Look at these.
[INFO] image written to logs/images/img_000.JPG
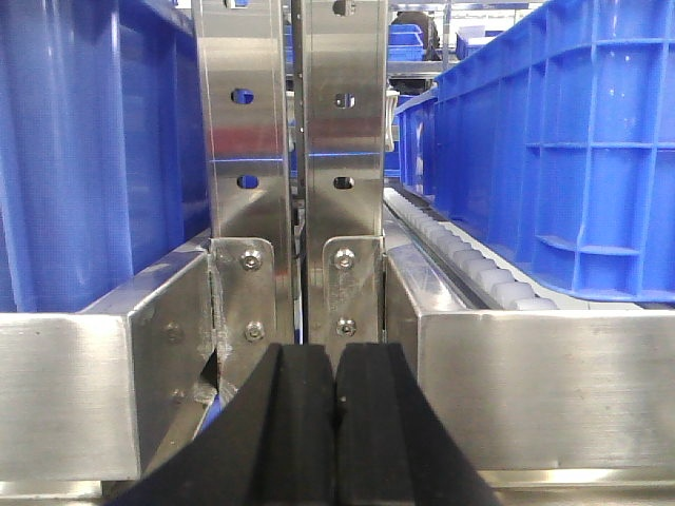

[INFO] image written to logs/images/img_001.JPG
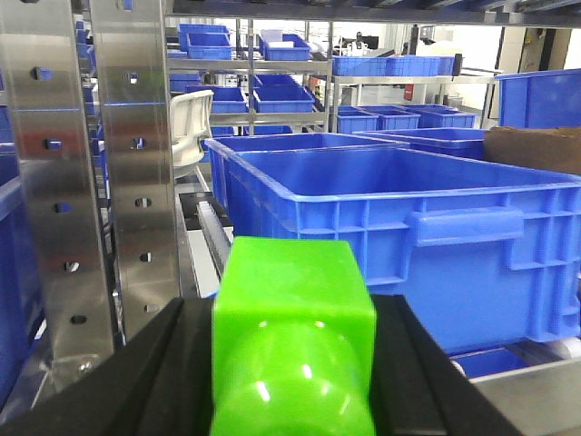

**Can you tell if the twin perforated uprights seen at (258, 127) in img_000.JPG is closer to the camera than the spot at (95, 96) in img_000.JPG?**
no

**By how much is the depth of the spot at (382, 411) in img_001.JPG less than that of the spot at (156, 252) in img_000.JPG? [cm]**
26.2 cm

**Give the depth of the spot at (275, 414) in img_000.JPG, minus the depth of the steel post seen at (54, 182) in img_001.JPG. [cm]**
-25.3 cm

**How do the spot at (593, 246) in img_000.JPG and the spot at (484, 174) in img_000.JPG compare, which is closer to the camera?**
the spot at (593, 246) in img_000.JPG

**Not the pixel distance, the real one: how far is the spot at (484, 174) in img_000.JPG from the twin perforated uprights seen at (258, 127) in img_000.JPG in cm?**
16.3 cm

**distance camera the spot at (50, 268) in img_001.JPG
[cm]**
36.4 cm

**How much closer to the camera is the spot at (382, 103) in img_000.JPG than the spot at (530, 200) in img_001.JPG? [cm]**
10.8 cm

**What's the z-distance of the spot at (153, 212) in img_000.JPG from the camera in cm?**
33.0 cm

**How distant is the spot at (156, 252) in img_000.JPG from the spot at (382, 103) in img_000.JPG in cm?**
17.1 cm

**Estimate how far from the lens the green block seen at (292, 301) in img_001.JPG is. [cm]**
9.0 cm

